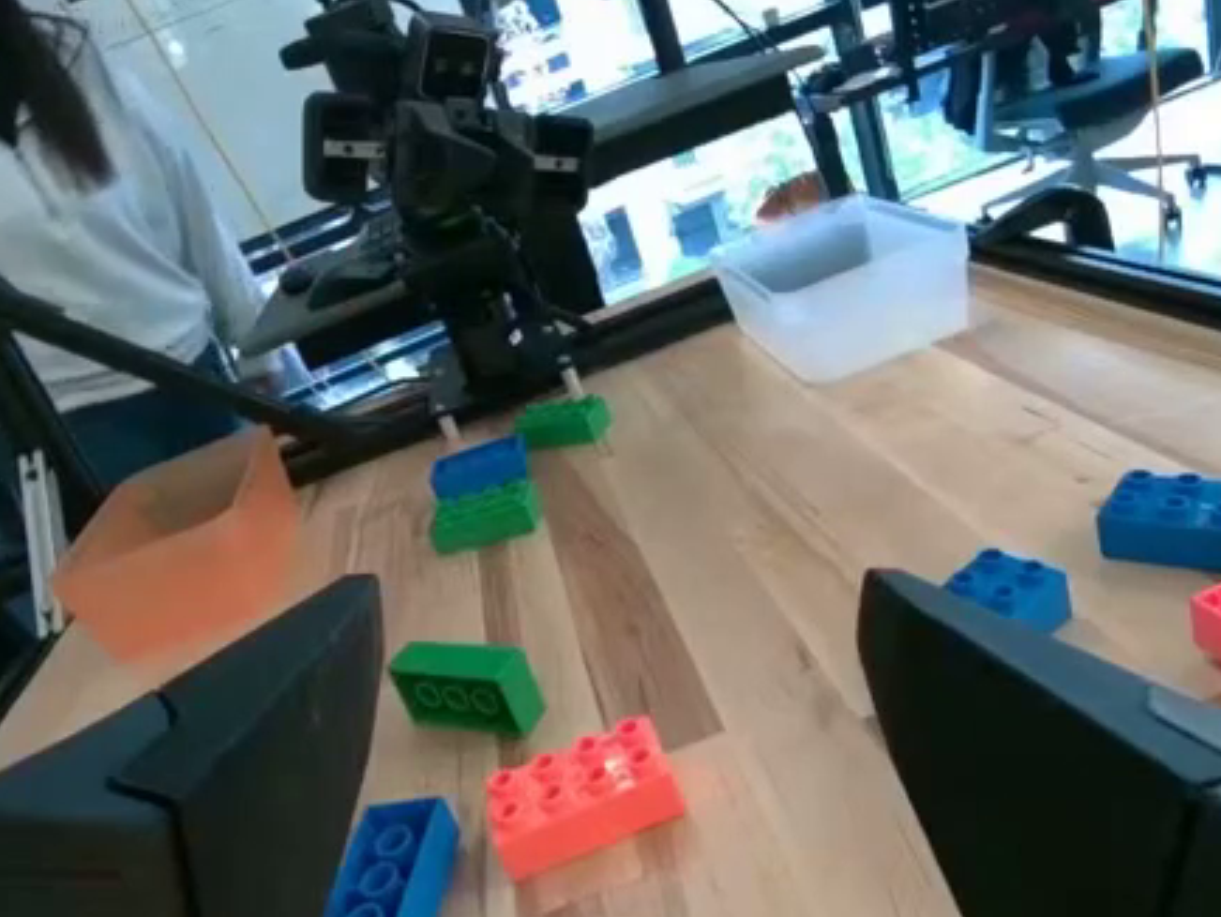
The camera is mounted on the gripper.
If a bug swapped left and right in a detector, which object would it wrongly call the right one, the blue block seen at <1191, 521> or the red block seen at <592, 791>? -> the red block
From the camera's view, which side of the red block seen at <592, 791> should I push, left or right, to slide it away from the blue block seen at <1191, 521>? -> right
